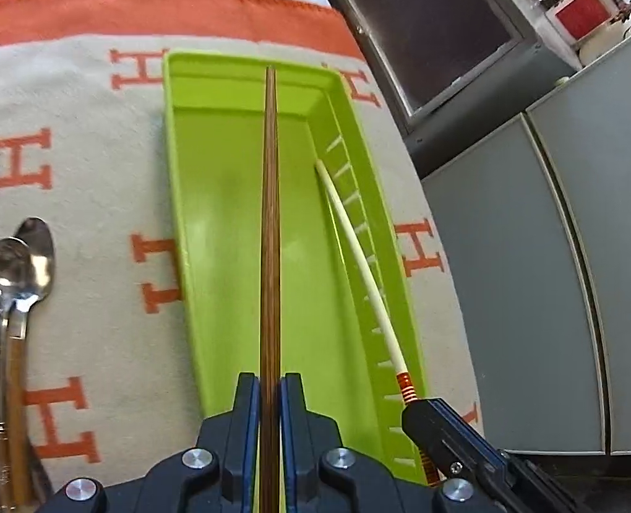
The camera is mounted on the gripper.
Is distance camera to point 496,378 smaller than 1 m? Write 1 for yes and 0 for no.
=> 1
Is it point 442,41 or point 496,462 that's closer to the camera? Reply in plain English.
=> Pretty sure it's point 496,462.
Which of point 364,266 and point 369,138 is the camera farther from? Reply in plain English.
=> Point 369,138, it's more distant.
